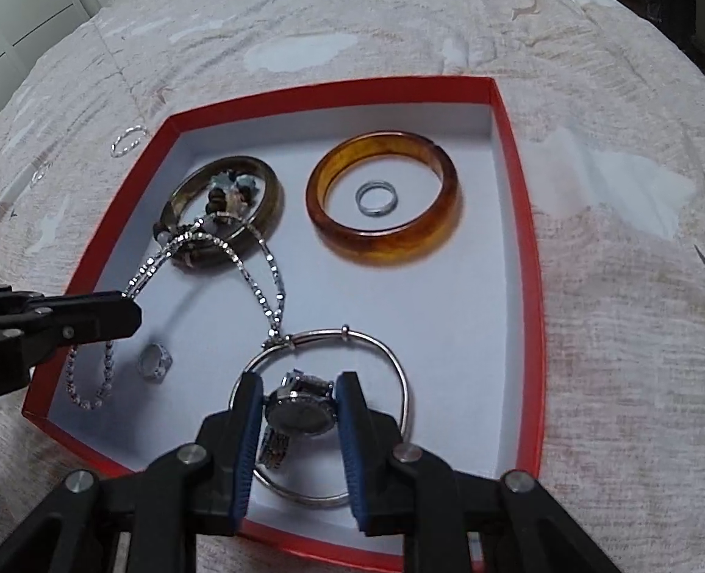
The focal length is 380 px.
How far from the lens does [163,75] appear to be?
1.089 feet

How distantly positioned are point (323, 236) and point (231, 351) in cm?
6.9

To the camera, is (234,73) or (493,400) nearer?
(493,400)

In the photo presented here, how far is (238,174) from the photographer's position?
0.680 ft

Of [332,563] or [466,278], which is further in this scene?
[466,278]

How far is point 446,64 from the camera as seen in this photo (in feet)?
0.76

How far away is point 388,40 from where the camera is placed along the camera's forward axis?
26.4 centimetres

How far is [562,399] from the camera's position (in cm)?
11.3

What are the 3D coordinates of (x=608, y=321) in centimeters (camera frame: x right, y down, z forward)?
(9.9, 1.3, 11.9)

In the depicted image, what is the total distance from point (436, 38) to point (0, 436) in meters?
0.43

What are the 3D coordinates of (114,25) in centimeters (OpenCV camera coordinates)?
(-63.4, -74.9, 70.0)

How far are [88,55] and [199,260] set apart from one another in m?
0.84

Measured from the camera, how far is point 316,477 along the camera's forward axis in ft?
0.40

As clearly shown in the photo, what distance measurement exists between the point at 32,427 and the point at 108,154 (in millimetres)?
240

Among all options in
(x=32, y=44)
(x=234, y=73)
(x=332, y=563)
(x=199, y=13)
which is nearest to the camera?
(x=332, y=563)

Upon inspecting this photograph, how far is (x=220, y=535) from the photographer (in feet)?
0.20

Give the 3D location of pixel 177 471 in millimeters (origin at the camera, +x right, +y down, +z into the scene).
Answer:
(-35, 39, 65)

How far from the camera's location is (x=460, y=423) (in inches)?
4.84

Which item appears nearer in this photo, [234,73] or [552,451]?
[552,451]

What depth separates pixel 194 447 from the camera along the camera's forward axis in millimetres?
73

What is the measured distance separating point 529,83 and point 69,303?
0.29 meters

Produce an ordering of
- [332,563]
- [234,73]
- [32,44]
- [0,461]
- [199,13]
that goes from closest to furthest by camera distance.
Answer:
[332,563], [0,461], [234,73], [199,13], [32,44]

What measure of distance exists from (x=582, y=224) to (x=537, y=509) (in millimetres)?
122
